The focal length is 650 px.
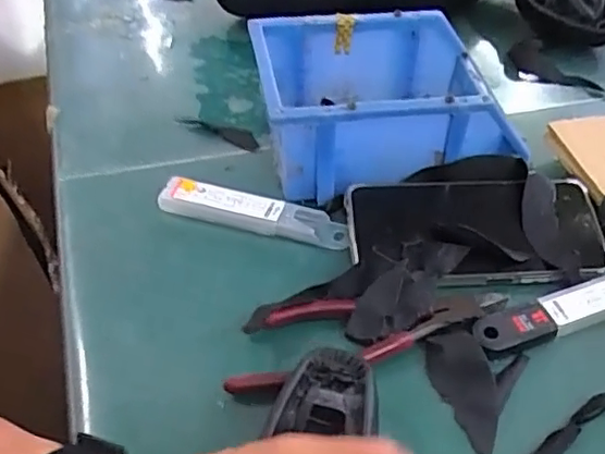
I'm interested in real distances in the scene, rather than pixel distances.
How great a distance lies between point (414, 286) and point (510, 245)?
0.08 meters

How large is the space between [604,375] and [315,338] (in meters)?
0.17

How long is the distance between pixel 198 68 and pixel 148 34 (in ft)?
0.29

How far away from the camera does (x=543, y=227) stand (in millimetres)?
411

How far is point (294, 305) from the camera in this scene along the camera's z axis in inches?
15.10

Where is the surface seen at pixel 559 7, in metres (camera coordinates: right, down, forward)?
(0.238, -0.199, 0.595)

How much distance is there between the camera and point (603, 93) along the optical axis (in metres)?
0.54

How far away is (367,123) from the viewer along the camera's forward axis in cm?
41.6

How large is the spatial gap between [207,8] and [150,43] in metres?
0.08

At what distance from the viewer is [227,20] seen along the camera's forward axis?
64.3 centimetres

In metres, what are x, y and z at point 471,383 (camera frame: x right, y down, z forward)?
(0.093, 0.086, 0.339)

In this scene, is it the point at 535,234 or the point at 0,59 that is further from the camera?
the point at 0,59

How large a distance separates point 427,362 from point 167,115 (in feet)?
1.00

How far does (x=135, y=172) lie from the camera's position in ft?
1.58

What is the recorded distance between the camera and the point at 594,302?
0.38 metres

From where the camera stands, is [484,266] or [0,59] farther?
[0,59]

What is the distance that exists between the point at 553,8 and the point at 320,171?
31.1 cm

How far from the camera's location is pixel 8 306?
2.253 feet

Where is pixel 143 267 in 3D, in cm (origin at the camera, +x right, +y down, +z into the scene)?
(-9.7, 2.7, 42.1)

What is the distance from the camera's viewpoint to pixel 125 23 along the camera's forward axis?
0.65 meters
